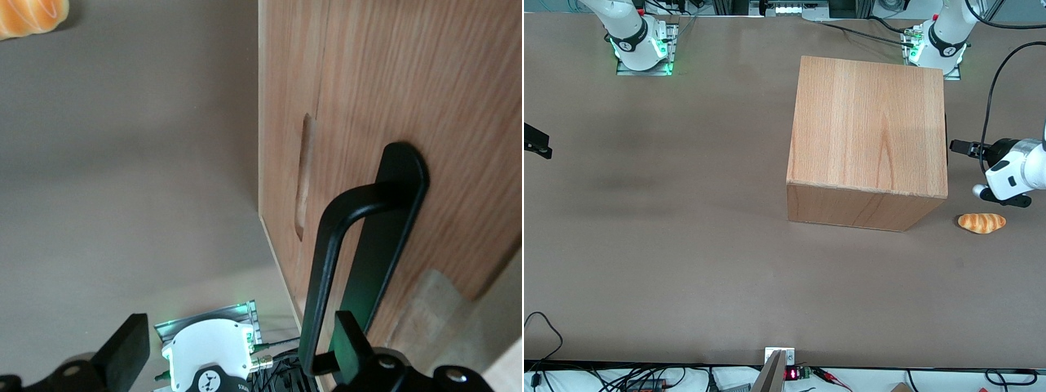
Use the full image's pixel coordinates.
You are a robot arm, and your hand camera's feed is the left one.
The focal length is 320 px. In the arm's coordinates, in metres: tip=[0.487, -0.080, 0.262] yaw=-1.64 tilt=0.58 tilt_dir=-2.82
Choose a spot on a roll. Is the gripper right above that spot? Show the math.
Roll: pixel (29, 16)
Where the gripper would land: (196, 103)
Offset right in the picture ≈ -0.121 m
Offset up in the picture ≈ 0.096 m
Picture right, in the arm's axes = (cos(yaw), sin(yaw)) = (cos(-1.64), sin(-1.64)) = (-0.069, -0.998)
Picture up, in the arm's axes = (-sin(yaw), cos(yaw)) = (0.998, -0.069)
Move = offset right · picture right + offset up · picture up = -0.121 · (-0.069, -0.998) + 0.096 · (0.998, -0.069) = (0.104, 0.114) m
Target = tip + move = (0.487, -0.080) + (0.104, 0.114) = (0.591, 0.034) m
Length of the move = √(0.104² + 0.114²) = 0.154 m
Lined up (within 0.02 m)? 0.154 ≥ 0.02, so no
